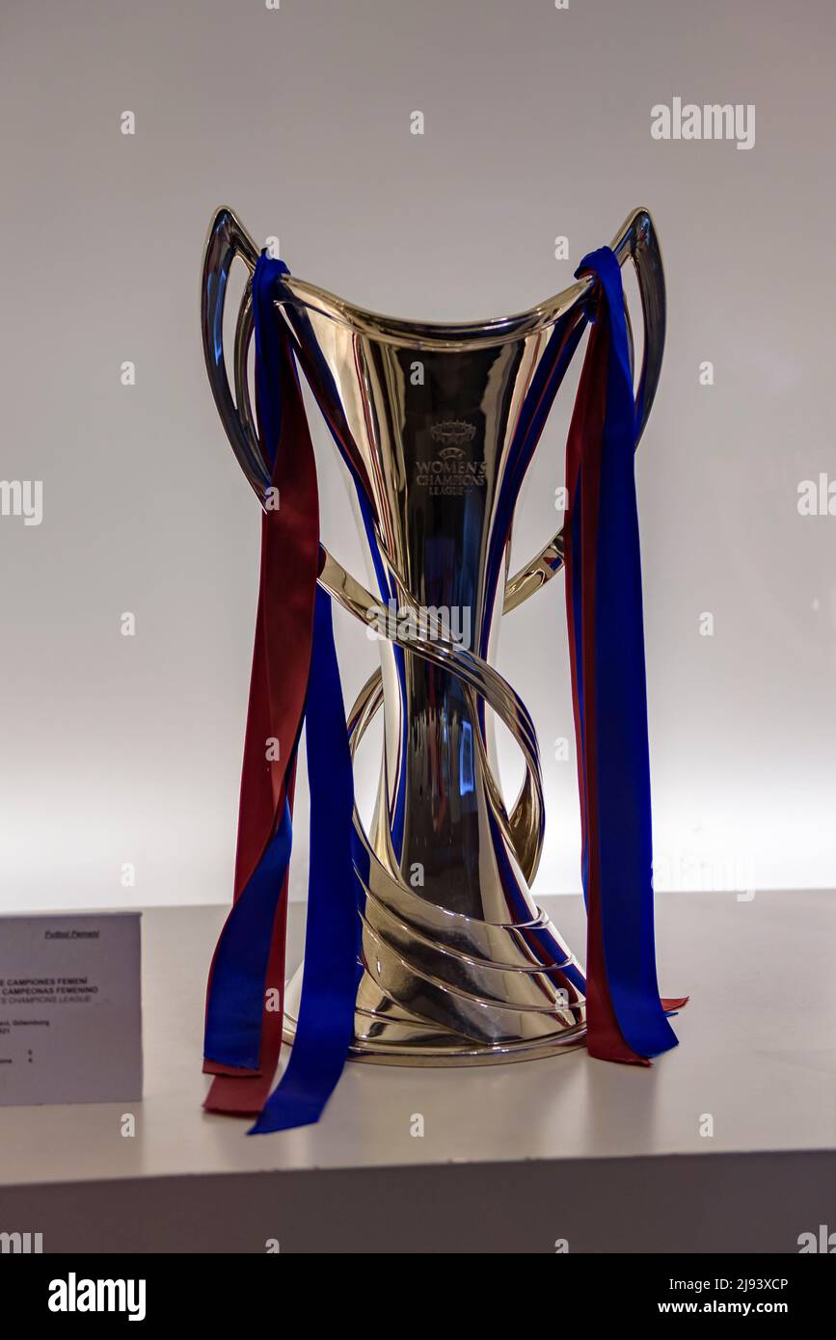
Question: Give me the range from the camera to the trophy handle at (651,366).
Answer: Relative to the camera, the trophy handle at (651,366) sits at a depth of 4.6 feet.

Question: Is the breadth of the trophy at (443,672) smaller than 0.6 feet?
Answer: No

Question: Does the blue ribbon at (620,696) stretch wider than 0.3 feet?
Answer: No

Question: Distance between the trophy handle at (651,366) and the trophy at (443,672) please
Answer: In the real scene, the trophy handle at (651,366) and the trophy at (443,672) are separated by 1.0 feet, point to point.

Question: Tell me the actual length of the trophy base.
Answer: The longest measurement of the trophy base is around 0.7 feet.

